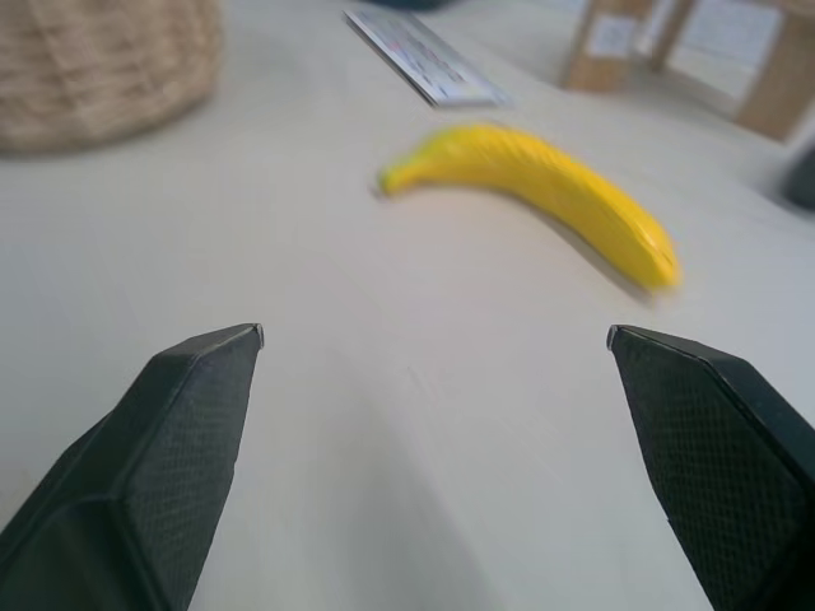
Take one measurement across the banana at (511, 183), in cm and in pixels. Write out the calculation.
True size: about 13.3 cm
Endpoints: (417, 150), (669, 240)
Size in the image = sqrt((669 - 417)^2 + (240 - 150)^2) = 268 px
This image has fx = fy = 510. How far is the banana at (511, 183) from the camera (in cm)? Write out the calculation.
Distance from the camera = focal length * true size / size in the image = 510 * 13.3 / 268 = 25.3 cm
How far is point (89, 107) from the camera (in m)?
0.24
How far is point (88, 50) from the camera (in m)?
0.23
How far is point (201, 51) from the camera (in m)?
0.28
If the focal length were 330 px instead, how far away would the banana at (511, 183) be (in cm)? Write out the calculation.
Distance from the camera = focal length * true size / size in the image = 330 * 13.3 / 268 = 16.4 cm
